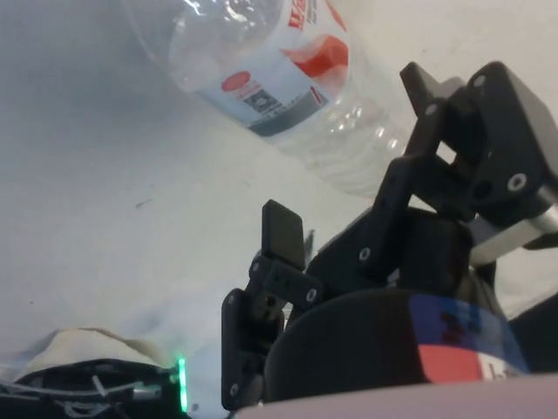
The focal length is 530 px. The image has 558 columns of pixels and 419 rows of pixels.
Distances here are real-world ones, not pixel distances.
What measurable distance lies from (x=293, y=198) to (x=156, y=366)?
0.344 meters

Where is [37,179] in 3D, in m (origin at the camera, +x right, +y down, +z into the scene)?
(-0.160, -0.026, 0.352)

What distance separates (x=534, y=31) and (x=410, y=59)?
0.069m

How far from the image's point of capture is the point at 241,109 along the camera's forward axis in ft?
0.750

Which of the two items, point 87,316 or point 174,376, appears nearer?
point 87,316

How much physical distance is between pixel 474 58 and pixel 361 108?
0.357 ft

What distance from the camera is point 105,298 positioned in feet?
1.780

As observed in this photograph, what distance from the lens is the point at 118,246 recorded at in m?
0.450

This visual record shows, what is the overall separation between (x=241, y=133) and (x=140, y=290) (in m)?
0.260

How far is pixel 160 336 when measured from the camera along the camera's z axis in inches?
23.83

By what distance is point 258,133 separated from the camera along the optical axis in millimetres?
248

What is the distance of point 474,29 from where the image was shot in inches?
11.40

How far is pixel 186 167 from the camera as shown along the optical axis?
0.363m

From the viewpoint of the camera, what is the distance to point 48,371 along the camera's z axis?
0.693 meters

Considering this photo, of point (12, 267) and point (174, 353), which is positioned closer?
point (12, 267)

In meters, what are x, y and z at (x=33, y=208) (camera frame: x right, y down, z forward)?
(-0.176, -0.008, 0.381)

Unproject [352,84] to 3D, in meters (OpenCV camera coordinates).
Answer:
(0.032, -0.059, 0.234)

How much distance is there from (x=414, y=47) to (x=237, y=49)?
0.134 metres

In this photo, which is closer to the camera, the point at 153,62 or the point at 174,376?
the point at 153,62

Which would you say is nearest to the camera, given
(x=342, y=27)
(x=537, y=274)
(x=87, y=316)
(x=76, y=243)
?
(x=342, y=27)

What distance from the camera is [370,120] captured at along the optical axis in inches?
9.90

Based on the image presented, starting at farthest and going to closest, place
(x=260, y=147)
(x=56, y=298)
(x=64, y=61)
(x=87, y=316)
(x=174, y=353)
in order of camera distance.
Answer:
1. (x=174, y=353)
2. (x=87, y=316)
3. (x=56, y=298)
4. (x=260, y=147)
5. (x=64, y=61)

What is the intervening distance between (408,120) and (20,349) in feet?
1.759
